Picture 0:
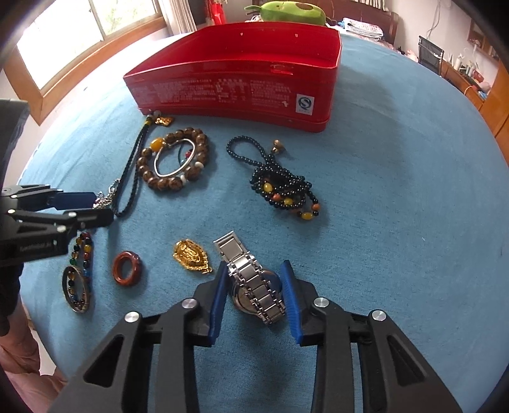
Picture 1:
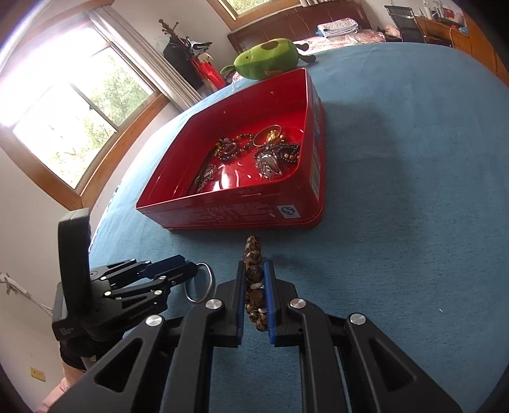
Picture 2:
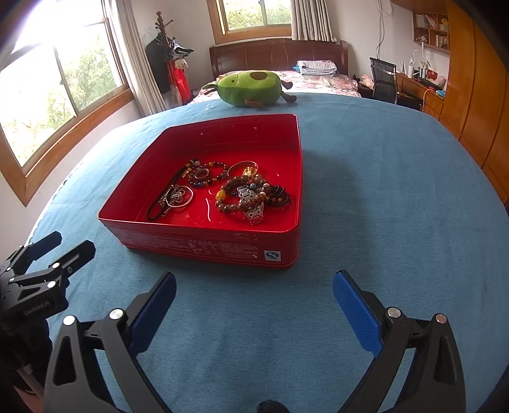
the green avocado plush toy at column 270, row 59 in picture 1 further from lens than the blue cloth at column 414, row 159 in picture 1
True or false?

true

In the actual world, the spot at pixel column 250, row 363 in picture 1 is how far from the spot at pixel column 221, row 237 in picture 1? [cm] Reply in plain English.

The vector from the spot at pixel column 250, row 363 in picture 1 to the spot at pixel column 221, row 237 in picture 1 has a length of 14.4 centimeters.

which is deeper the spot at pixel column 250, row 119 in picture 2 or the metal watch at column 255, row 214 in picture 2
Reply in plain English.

As for the spot at pixel column 250, row 119 in picture 2 and the metal watch at column 255, row 214 in picture 2, the farther away is the spot at pixel column 250, row 119 in picture 2.

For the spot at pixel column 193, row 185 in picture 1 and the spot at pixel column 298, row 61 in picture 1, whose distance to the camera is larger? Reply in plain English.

Between the spot at pixel column 193, row 185 in picture 1 and the spot at pixel column 298, row 61 in picture 1, the more distant from the lens is the spot at pixel column 298, row 61 in picture 1.

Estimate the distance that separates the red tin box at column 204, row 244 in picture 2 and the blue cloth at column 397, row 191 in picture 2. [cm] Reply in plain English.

From the red tin box at column 204, row 244 in picture 2 to the blue cloth at column 397, row 191 in picture 2 it is 28.2 centimeters.

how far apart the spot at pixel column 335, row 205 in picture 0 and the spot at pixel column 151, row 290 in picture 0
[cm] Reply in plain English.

The real-world distance between the spot at pixel column 335, row 205 in picture 0 and the spot at pixel column 151, row 290 in picture 0 is approximately 15.0 centimeters.

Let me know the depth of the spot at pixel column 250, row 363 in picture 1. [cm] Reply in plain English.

Along the camera's viewing axis, the spot at pixel column 250, row 363 in picture 1 is 13.5 centimeters out.

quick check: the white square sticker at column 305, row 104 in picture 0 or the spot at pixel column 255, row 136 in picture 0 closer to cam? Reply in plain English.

For the white square sticker at column 305, row 104 in picture 0 versus the spot at pixel column 255, row 136 in picture 0, closer to the camera is the white square sticker at column 305, row 104 in picture 0.

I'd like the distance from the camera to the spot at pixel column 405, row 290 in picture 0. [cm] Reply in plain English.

The distance between the camera and the spot at pixel column 405, row 290 in picture 0 comes out to 10.6 centimeters.

